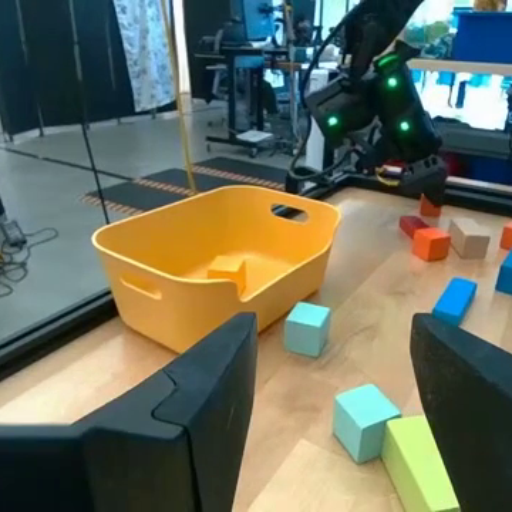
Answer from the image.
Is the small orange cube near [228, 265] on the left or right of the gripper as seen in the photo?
Left, that's it.

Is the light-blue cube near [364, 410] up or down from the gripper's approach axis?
The gripper should go down.

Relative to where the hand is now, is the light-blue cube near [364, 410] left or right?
Should be right.

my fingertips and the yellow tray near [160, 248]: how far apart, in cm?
Around 35.3 cm, I'd say.

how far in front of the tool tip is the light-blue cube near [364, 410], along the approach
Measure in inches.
Something like 5.2 in.

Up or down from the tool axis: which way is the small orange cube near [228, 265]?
Move down.

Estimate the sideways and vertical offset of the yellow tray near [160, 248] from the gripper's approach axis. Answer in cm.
The gripper should go 13.5 cm left and 8.2 cm down.

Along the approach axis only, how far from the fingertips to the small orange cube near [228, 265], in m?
About 0.361 m along the axis.

